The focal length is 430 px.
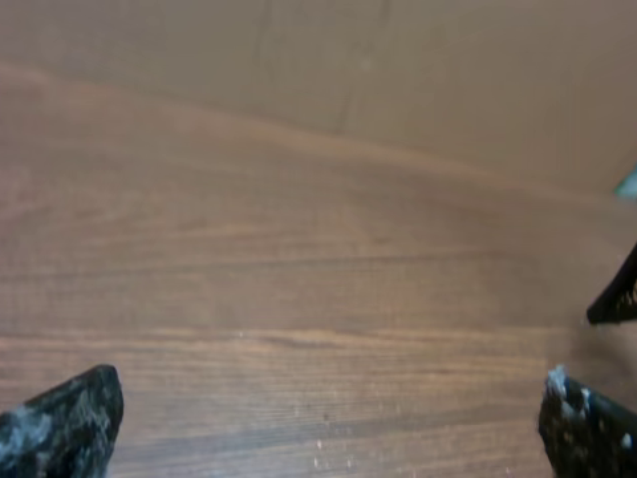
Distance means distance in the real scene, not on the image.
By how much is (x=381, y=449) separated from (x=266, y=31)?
485mm

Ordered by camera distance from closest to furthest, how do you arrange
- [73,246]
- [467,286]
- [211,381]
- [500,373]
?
[211,381] < [73,246] < [500,373] < [467,286]

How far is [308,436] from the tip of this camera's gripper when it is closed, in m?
0.174

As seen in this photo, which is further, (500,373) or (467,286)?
(467,286)

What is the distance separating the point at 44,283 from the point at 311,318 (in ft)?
0.579

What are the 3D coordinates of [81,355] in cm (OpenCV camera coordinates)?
(-13.2, 6.5, 24.5)

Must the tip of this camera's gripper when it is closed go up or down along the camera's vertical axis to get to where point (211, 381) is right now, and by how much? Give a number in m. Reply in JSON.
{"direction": "down", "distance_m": 0.051}

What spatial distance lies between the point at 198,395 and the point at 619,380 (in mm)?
376

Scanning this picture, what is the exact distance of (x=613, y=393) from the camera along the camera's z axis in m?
0.368

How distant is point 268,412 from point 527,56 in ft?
2.156

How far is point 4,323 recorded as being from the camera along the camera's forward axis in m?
0.246

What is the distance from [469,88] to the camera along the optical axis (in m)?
0.662

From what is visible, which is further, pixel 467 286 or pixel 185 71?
pixel 185 71

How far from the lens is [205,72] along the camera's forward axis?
0.545 meters

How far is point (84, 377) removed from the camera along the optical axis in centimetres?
8.5

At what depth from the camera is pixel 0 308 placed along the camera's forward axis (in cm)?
25.2

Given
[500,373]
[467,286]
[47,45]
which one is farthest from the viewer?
[47,45]

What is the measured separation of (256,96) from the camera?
581 millimetres

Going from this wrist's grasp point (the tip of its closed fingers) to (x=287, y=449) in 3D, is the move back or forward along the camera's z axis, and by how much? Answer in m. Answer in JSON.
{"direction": "forward", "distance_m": 0.144}

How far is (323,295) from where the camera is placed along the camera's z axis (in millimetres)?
350

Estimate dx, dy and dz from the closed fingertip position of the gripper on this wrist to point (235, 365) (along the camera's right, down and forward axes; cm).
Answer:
(-5.5, 4.5, 17.6)

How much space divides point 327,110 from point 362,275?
1.057 feet

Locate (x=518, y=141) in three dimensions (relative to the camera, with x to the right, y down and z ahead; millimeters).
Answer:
(358, -174, 754)

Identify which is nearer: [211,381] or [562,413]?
[562,413]

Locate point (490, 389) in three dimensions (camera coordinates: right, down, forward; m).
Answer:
(0.132, 0.116, 0.324)

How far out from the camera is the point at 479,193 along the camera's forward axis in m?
0.645

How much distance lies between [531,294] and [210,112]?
1.456 ft
